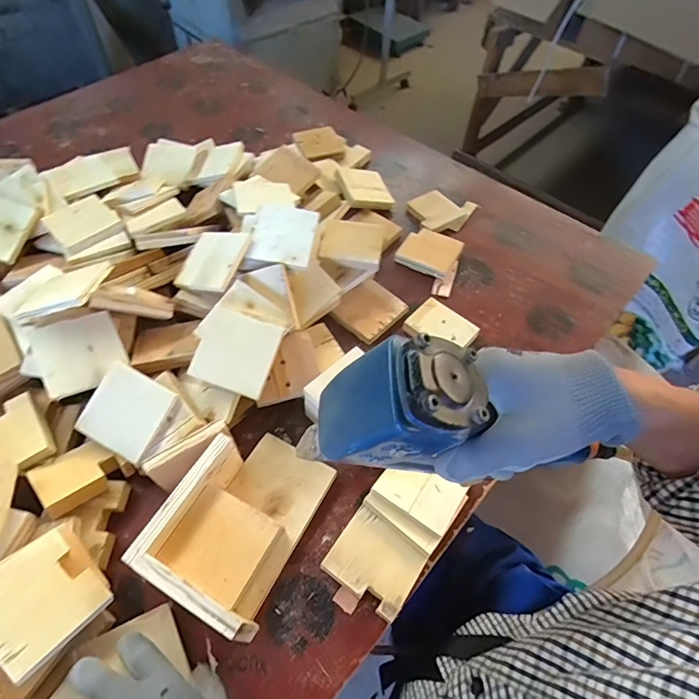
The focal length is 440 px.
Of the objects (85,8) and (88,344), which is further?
(85,8)

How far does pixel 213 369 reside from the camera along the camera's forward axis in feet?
1.70

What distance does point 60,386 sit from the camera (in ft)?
1.68

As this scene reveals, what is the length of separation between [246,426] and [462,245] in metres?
0.46

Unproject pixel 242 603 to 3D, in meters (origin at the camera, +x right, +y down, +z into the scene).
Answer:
(-0.108, 0.257, 0.443)

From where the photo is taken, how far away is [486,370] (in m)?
0.29

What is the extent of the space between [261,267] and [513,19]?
1162 mm

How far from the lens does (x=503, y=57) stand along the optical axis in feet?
4.59

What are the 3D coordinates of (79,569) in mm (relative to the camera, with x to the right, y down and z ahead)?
(-263, 214, 426)

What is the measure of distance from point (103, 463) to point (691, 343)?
1200 millimetres

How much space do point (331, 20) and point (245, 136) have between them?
1197 mm

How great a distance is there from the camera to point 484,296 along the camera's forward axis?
706 mm

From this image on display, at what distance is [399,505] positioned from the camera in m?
0.49

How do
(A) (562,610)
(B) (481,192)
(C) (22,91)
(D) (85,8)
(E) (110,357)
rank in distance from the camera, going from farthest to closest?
(C) (22,91)
(D) (85,8)
(B) (481,192)
(E) (110,357)
(A) (562,610)

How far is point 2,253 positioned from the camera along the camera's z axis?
2.129 ft

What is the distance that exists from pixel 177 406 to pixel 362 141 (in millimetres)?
685

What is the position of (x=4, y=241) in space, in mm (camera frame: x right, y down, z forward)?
(-513, -160, 650)

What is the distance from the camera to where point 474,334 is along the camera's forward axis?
2.091 feet

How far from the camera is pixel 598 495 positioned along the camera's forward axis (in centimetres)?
60.5

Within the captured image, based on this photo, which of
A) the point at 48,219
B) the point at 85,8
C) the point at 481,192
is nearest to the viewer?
the point at 48,219

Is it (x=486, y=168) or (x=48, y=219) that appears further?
(x=486, y=168)

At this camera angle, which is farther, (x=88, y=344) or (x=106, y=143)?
(x=106, y=143)

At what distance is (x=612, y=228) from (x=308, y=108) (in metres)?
0.78
